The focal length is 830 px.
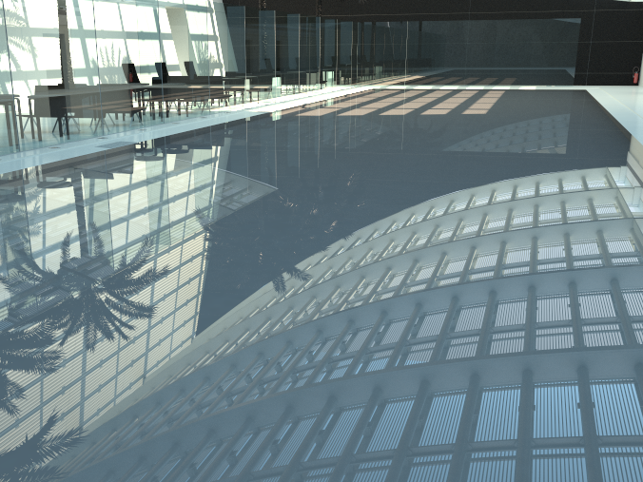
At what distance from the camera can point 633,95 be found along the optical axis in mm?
29609

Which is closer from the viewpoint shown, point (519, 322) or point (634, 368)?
point (634, 368)

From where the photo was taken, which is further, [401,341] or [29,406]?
[401,341]

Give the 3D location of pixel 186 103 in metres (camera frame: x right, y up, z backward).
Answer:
(-3.18, 3.20, -20.05)

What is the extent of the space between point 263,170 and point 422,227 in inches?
169

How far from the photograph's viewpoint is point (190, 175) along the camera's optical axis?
11.2m

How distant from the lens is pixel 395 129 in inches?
699

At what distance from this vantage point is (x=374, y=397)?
12.7 feet

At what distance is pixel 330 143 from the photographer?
15.2 meters

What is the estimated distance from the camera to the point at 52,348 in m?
4.50

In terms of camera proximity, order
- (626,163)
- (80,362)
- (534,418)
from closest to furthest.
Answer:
(534,418) → (80,362) → (626,163)

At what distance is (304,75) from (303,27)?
1.57 m

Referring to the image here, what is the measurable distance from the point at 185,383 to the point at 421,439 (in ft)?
4.08

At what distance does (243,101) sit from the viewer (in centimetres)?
2401

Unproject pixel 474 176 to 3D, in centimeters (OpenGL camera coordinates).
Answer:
(197, 81, -1112)

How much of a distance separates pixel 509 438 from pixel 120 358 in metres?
2.08

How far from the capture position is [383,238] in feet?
24.2

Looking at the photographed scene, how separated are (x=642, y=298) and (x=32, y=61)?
11.1 m

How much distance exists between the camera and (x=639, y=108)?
23048mm

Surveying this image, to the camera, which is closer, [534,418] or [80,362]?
[534,418]

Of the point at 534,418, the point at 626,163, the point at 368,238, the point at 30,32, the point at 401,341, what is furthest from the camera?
the point at 30,32

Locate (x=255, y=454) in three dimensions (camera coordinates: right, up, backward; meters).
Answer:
(-0.27, -0.86, -3.27)

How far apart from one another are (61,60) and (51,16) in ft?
2.33
